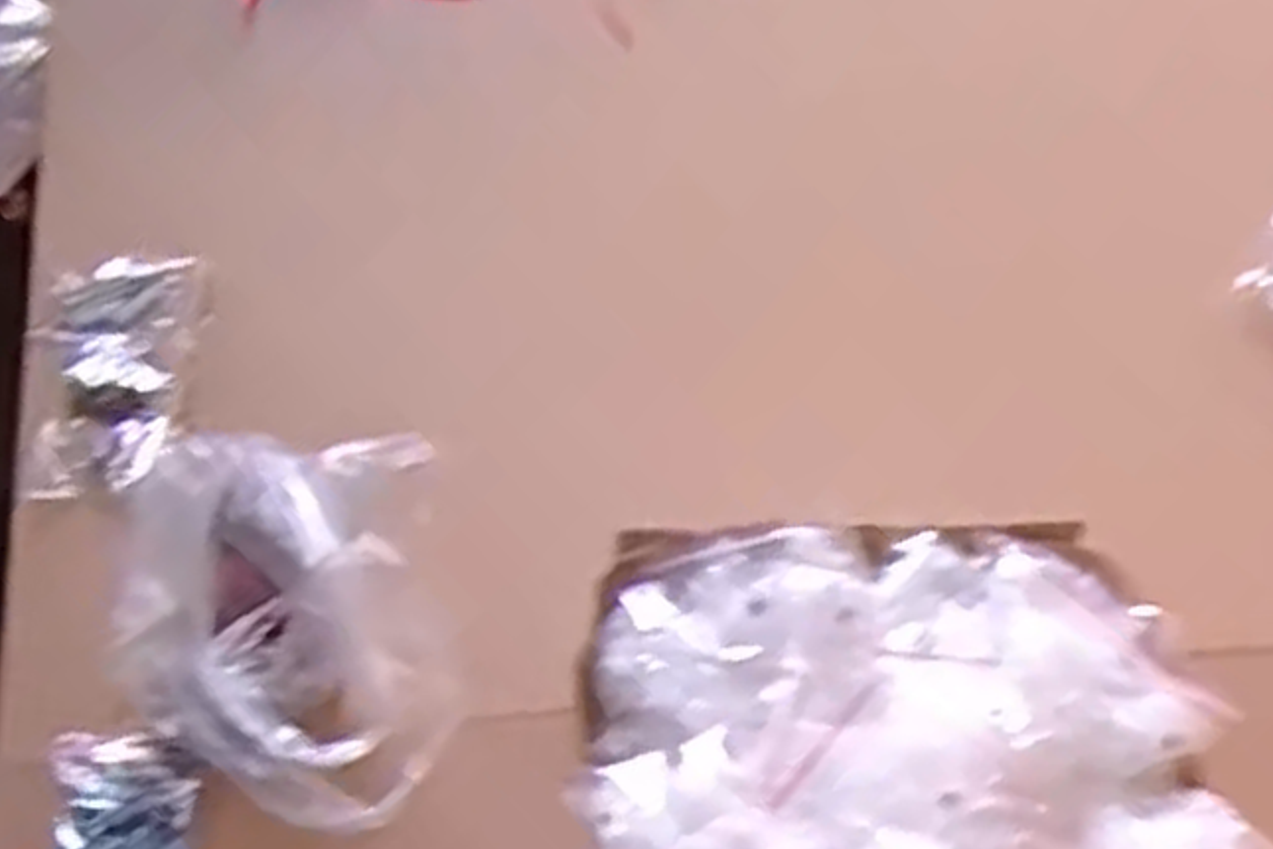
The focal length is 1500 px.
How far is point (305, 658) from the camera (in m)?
0.547
